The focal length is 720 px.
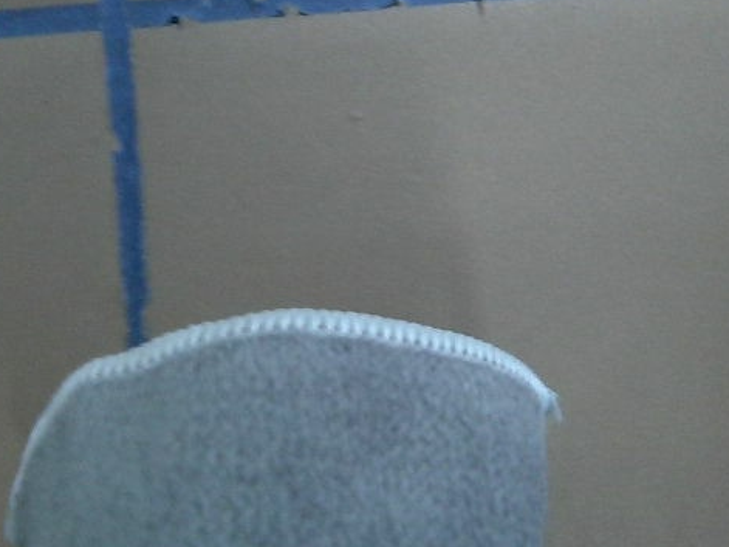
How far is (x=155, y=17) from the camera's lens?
26.9 centimetres

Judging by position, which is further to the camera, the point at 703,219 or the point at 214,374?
the point at 703,219

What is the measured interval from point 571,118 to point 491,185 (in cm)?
3.8

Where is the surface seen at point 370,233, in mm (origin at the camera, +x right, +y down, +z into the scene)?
(2, -15, 265)

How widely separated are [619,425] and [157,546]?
0.18 m

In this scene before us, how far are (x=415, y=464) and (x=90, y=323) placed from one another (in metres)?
0.18

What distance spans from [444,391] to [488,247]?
0.438 ft

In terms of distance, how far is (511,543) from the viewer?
0.14 m

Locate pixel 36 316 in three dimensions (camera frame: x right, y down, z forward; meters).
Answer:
(-0.124, 0.016, 0.268)

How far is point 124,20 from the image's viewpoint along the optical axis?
0.882ft

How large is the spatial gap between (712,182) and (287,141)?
15.6 centimetres

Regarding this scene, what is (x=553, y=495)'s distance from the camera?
256 mm

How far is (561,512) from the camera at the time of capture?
0.840ft

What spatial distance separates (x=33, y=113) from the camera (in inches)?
10.60

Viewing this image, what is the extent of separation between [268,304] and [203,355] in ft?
0.43

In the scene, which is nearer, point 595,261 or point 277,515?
point 277,515

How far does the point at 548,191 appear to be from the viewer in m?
0.26

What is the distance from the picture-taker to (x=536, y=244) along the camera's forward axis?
262 mm

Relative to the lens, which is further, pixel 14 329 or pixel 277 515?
pixel 14 329

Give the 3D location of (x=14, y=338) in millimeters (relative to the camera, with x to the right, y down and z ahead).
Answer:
(-132, 25, 268)

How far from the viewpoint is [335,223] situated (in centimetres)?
26.6
